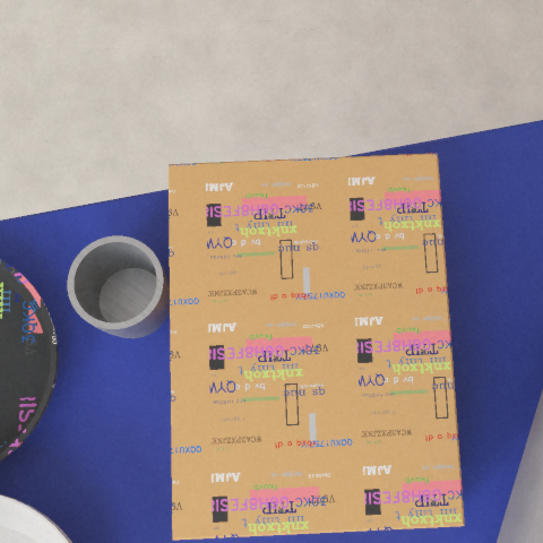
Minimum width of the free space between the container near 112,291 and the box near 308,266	0.6 cm
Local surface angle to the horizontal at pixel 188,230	0°
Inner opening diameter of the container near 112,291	3.9 cm
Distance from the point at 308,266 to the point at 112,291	12.0 cm
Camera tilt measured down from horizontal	77°
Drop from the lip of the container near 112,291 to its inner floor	4.3 cm
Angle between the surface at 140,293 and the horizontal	0°
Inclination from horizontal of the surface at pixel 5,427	0°
